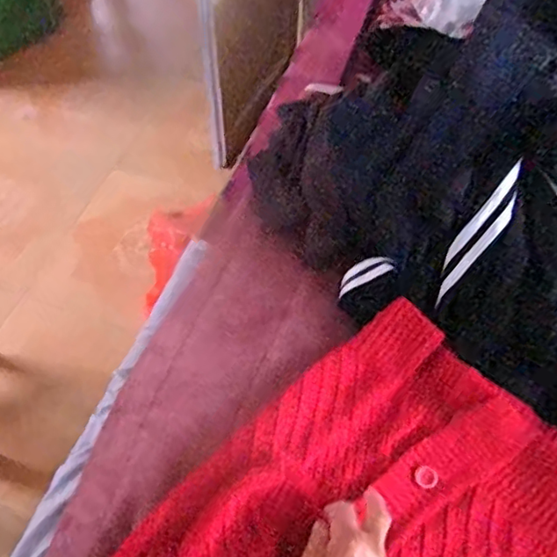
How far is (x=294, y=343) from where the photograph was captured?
718mm

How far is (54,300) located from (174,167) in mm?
643

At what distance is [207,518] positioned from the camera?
1.851 feet

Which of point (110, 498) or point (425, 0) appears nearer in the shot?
point (110, 498)

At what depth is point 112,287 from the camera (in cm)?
164.1

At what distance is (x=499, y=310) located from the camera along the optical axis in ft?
2.148

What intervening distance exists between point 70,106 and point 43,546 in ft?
6.247

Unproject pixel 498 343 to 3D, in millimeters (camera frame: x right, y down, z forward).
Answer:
(242, 74, 653)

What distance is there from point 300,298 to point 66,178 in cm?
142.1

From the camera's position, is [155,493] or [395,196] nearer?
[155,493]

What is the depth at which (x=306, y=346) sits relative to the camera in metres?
0.716

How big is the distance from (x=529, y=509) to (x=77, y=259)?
1.425 metres

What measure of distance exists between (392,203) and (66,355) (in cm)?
105.7

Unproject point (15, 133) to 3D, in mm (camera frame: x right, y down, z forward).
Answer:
(-926, -511, 1974)

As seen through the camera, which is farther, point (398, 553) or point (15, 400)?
point (15, 400)

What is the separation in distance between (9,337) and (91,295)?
0.843 ft

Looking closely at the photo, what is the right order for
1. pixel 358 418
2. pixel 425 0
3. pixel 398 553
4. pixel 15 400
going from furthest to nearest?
pixel 15 400 → pixel 425 0 → pixel 358 418 → pixel 398 553

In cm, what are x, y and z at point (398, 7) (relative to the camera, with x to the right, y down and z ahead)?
(22.8, -52.2, 116.4)

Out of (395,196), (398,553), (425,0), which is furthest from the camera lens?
(425,0)

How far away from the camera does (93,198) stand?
186.3 cm

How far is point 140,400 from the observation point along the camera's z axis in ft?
2.149

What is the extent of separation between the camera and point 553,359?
2.076ft

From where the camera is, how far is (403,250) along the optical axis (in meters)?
0.704
